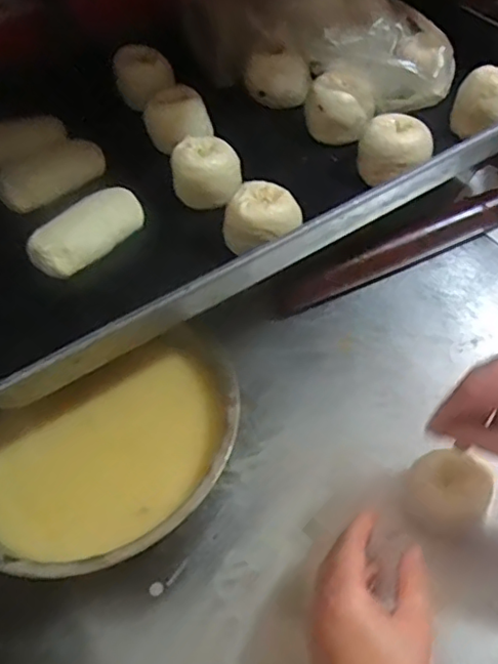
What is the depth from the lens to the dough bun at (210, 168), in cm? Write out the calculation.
Edge pixels: (206, 136), (206, 210)
Real size parallel to the image plane ≈ 6.5 cm
Size in pixels = 210 - 136 = 74 px
Focal length ≈ 610 px
Depth = focal length × real size / size in pixels = 610 × 6.5 / 74 = 53.6 cm
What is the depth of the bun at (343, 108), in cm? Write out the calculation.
Edge pixels: (339, 70), (339, 145)
Real size parallel to the image plane ≈ 7.2 cm
Size in pixels = 145 - 70 = 75 px
Depth = focal length × real size / size in pixels = 610 × 7.2 / 75 = 58.6 cm
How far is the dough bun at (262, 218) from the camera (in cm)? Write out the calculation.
Edge pixels: (223, 237), (298, 204)
Real size parallel to the image plane ≈ 6.7 cm
Size in pixels = √((298 - 223)² + (237 - 204)²) = 82 px
Depth = focal length × real size / size in pixels = 610 × 6.7 / 82 = 49.8 cm
